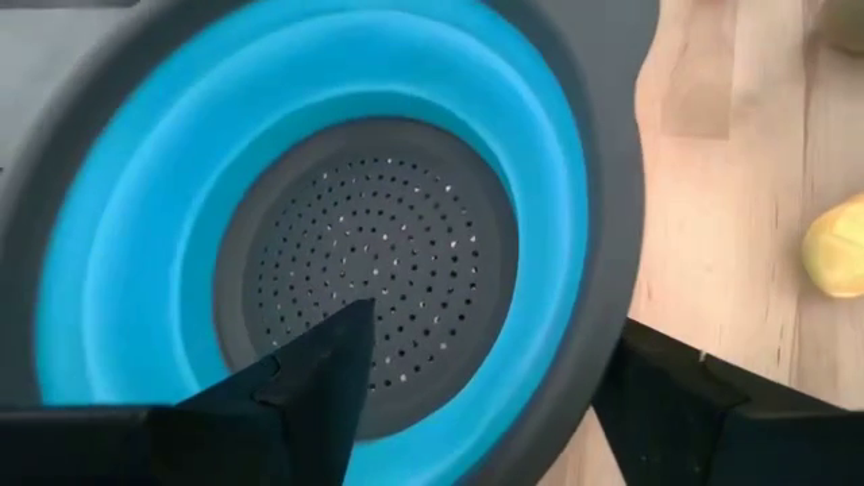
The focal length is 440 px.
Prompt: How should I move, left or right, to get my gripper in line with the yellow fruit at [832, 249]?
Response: right

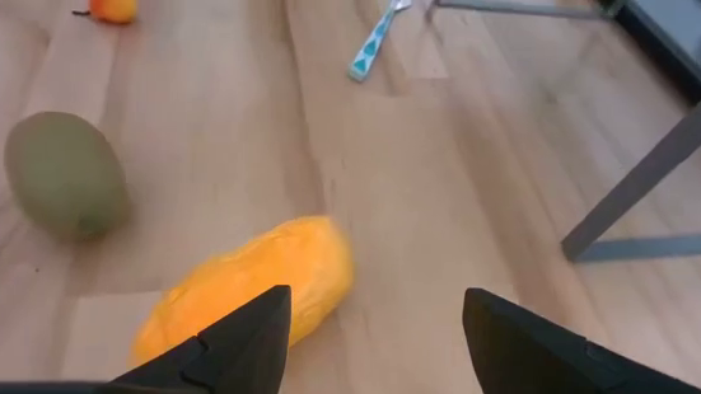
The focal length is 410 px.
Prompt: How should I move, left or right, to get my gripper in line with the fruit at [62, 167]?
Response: left

